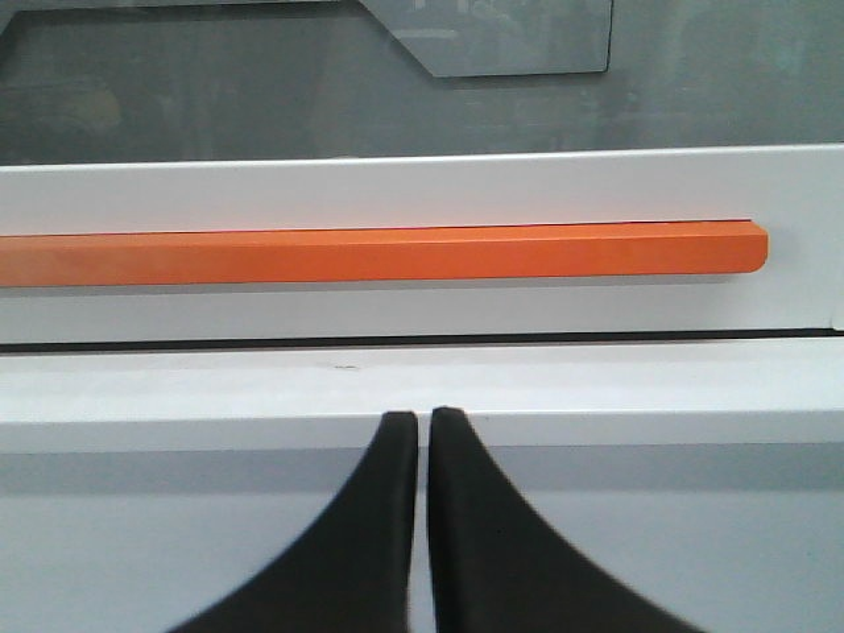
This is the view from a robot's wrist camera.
Input: Tell me the distance from the viewpoint to the orange bar.
Output: 33.4 centimeters
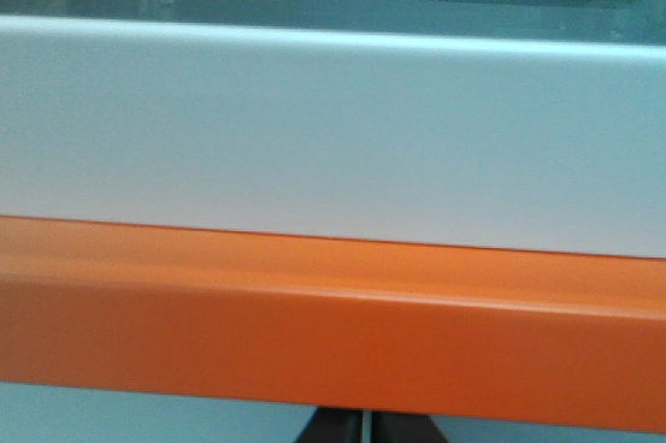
Input: Tell me the distance from the viewpoint to the orange bar.
Output: 9.3 centimeters
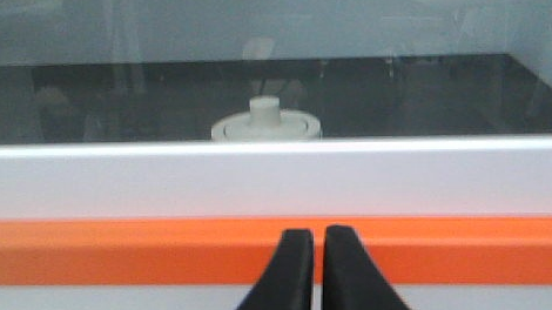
Input: Tell me the distance from the viewpoint to the orange bar.
Output: 26.9 centimeters
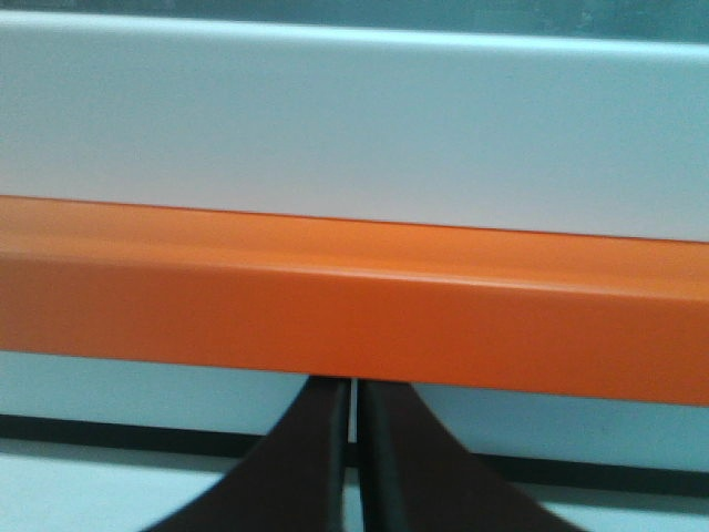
Input: Tell me the distance from the viewpoint to the orange bar.
Output: 9.3 centimeters
